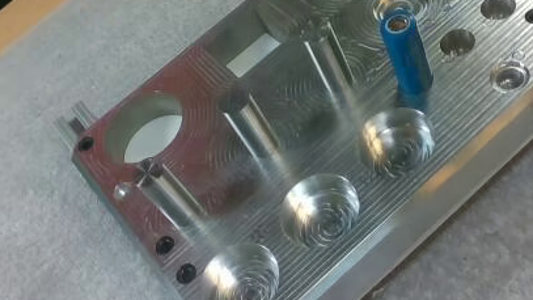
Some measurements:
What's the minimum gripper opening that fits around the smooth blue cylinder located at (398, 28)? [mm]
17 millimetres wide.

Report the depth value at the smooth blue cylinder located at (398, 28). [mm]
Depth: 392 millimetres.

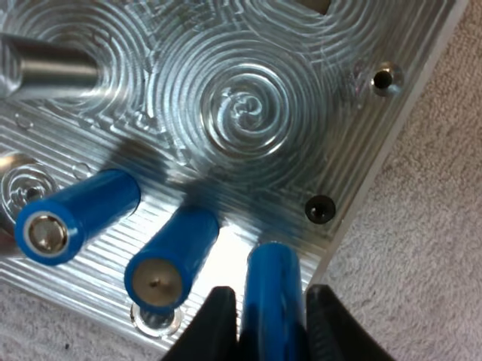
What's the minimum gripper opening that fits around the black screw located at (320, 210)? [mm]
10 millimetres wide.

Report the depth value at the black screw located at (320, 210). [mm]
Depth: 160 millimetres.

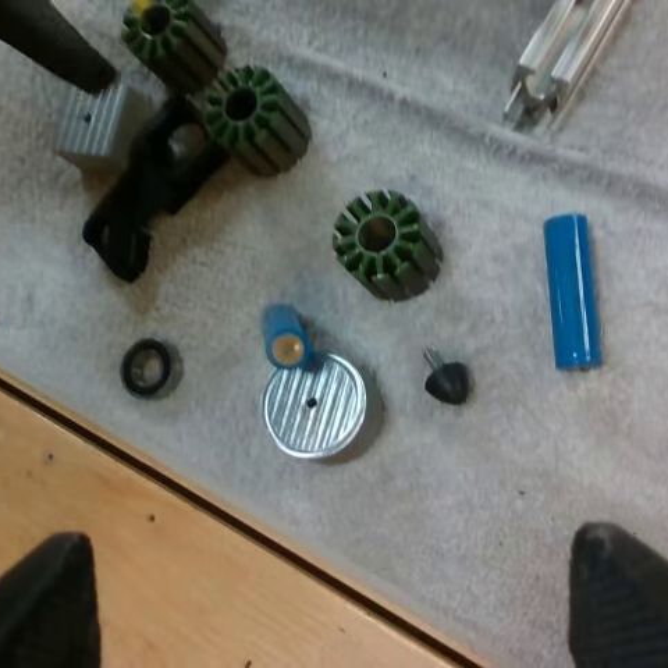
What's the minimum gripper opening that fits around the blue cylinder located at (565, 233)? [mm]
18 millimetres wide.

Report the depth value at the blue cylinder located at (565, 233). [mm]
Depth: 358 millimetres.

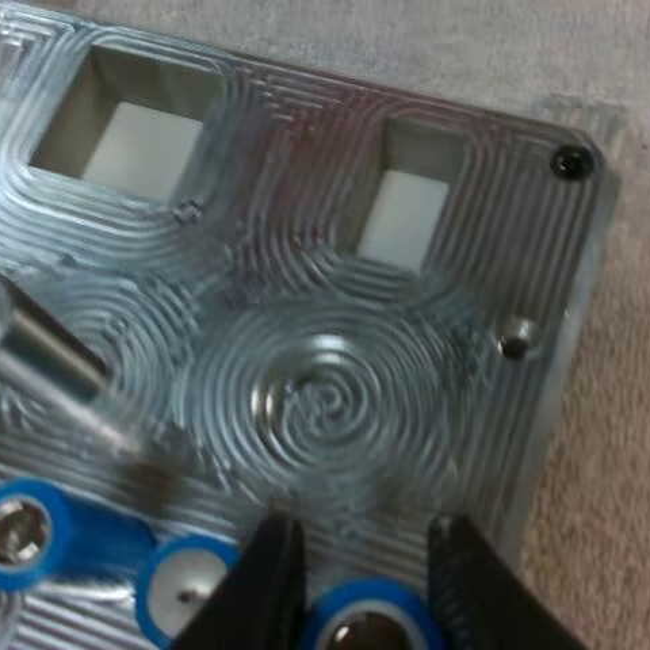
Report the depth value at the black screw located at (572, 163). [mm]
Depth: 201 millimetres.

